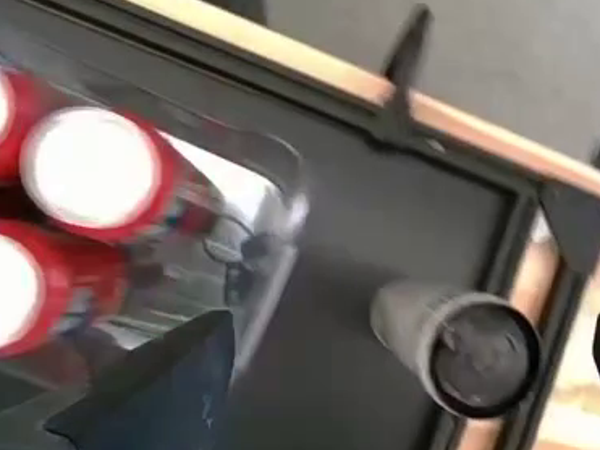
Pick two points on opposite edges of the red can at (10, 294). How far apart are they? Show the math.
True size ≈ 6.2 cm
Opposite edges: (10, 220), (10, 355)
Size in pixels = 355 − 220 = 135 px
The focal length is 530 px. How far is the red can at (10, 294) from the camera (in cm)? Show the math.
Depth = focal length × true size ÷ size in pixels = 530 × 6.2 ÷ 135 = 24.3 cm
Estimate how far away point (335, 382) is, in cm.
38.4
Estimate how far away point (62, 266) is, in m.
0.25
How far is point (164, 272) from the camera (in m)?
0.36
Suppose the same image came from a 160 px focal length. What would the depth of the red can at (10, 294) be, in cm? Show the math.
Depth = focal length × true size ÷ size in pixels = 160 × 6.2 ÷ 135 = 7.3 cm
